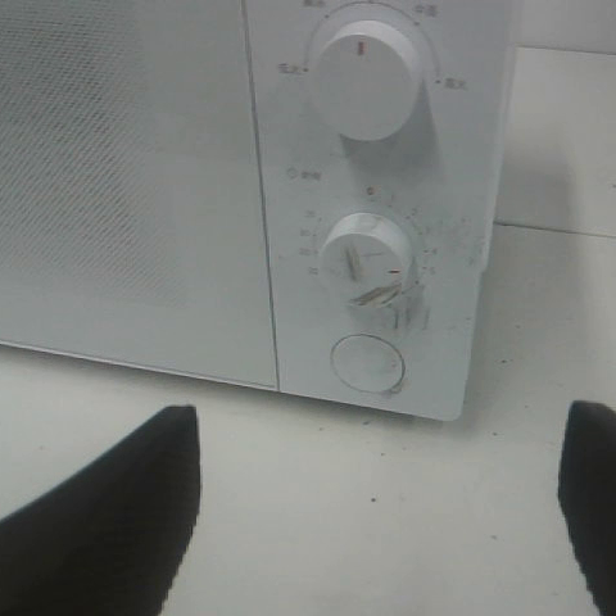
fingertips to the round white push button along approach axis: 7 inches
